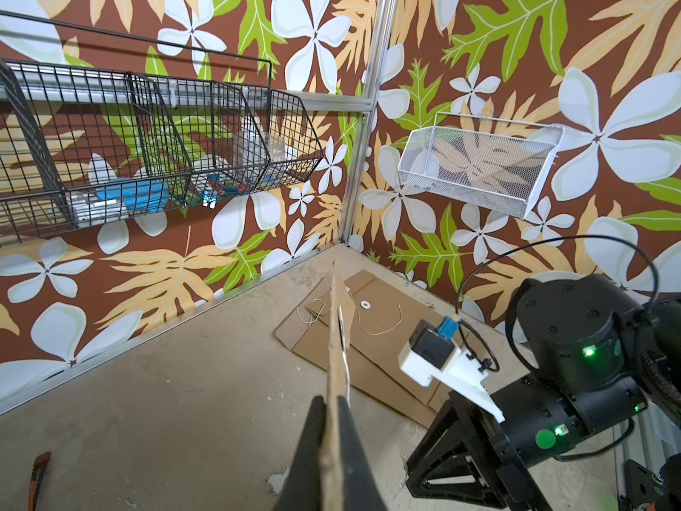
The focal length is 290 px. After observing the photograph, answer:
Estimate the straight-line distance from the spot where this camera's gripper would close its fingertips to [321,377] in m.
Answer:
0.442

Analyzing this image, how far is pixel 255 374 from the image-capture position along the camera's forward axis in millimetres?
490

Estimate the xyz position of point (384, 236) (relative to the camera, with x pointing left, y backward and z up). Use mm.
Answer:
(-137, -907, 55)

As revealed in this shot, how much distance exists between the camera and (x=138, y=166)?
42.0 cm

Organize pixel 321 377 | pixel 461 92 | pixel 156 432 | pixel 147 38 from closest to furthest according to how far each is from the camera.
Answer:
pixel 147 38
pixel 156 432
pixel 321 377
pixel 461 92

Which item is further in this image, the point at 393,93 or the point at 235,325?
the point at 393,93

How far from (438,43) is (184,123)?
573 mm

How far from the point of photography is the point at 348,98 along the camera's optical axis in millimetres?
697

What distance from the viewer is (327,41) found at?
23.90 inches

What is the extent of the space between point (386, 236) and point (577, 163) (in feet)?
1.560

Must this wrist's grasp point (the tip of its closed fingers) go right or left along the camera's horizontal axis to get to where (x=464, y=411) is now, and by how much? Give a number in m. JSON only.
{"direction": "right", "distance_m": 0.118}

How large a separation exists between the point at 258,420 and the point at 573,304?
41.6 cm

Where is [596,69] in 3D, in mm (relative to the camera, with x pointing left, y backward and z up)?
(-446, -509, 304)

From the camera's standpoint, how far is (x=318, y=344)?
56.4cm

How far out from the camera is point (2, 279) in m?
0.355

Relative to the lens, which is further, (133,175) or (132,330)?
(132,330)

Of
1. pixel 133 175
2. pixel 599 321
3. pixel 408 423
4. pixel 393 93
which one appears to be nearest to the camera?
pixel 599 321

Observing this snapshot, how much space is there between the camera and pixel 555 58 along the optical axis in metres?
0.537

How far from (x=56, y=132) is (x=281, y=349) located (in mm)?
439

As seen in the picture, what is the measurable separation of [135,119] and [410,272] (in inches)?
29.21

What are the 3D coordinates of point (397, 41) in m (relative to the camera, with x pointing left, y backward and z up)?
(-0.140, -0.709, 0.497)

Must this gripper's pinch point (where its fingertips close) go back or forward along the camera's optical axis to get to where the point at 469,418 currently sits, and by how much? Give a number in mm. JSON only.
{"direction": "forward", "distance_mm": 165}

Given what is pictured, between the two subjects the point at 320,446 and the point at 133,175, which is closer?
the point at 320,446

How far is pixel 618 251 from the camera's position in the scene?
1.859 feet

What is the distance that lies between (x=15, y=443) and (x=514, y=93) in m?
0.964

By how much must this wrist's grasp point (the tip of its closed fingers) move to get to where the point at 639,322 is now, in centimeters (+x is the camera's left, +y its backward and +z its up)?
(-20.1, -10.0, 0.8)

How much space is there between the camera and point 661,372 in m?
0.205
